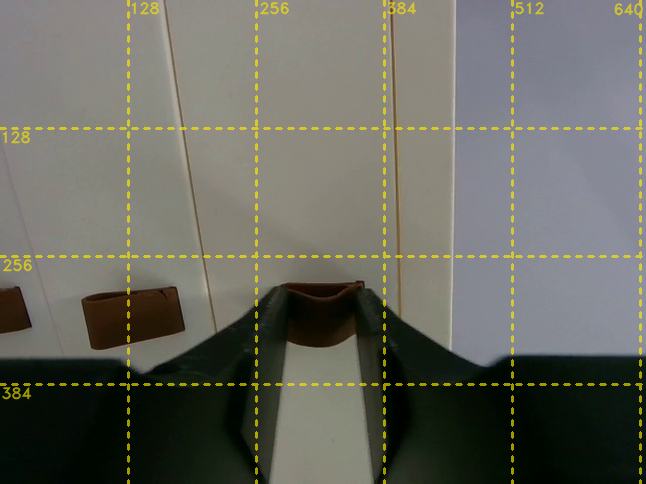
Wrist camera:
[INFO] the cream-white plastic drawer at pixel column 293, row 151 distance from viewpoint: 14.1 cm.
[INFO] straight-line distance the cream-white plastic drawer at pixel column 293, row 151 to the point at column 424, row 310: 7.6 cm.
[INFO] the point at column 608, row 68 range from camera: 40.2 cm.
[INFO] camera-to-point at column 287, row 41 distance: 13.1 cm.
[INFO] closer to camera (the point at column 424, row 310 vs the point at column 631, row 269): The point at column 424, row 310.
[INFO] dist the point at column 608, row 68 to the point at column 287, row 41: 42.3 cm.
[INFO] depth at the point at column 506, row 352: 49.0 cm.
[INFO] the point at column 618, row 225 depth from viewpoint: 43.5 cm.
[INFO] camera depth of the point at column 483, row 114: 43.1 cm.
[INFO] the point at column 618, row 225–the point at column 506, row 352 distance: 19.3 cm.
